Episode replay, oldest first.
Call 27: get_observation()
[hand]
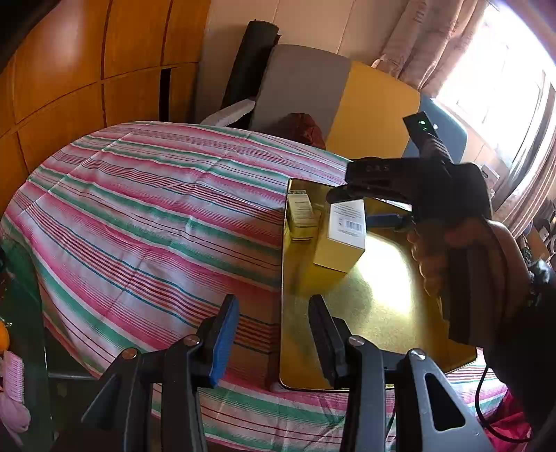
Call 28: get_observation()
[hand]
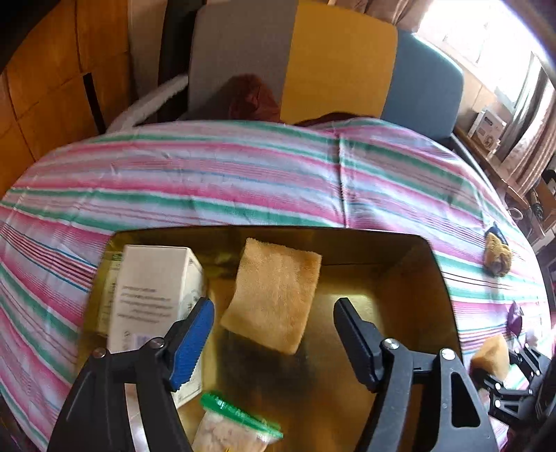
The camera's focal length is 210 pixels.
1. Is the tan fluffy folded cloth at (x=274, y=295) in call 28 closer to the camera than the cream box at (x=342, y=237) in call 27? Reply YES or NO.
YES.
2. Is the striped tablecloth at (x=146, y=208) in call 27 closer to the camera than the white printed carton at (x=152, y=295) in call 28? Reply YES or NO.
NO.
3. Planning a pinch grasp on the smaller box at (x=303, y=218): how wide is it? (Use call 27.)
3.8 cm.
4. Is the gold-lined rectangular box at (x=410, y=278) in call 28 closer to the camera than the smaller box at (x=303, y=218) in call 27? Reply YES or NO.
YES.
